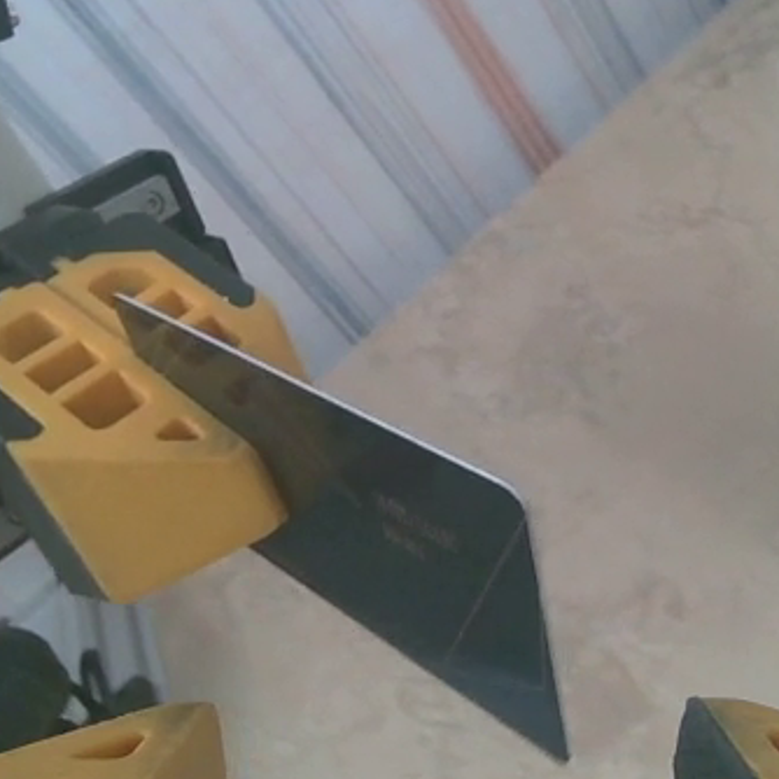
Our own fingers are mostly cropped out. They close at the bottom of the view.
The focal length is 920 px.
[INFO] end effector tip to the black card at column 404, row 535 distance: 0.03 m.
